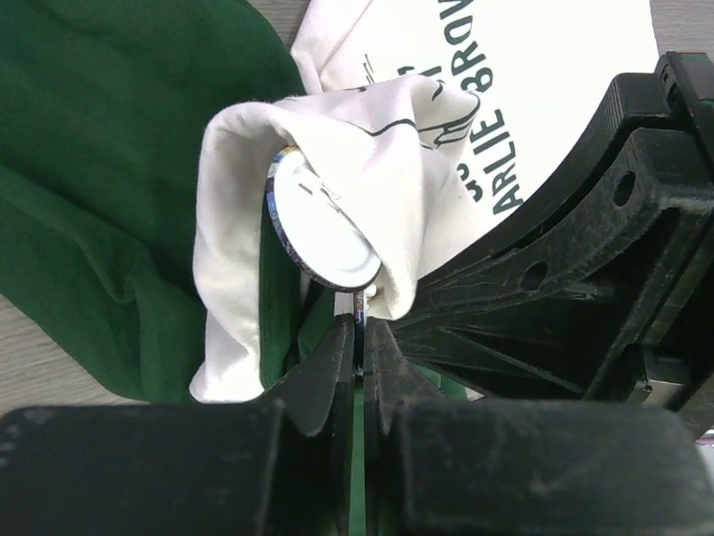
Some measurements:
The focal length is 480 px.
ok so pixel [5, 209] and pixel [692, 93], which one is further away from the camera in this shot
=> pixel [5, 209]
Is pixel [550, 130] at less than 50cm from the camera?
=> yes
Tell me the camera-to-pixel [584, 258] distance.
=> 10.9cm
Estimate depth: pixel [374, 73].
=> 26.8cm
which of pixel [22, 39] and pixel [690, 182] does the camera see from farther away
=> pixel [22, 39]
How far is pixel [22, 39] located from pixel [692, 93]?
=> 23.2cm
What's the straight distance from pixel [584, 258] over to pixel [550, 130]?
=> 26.5cm
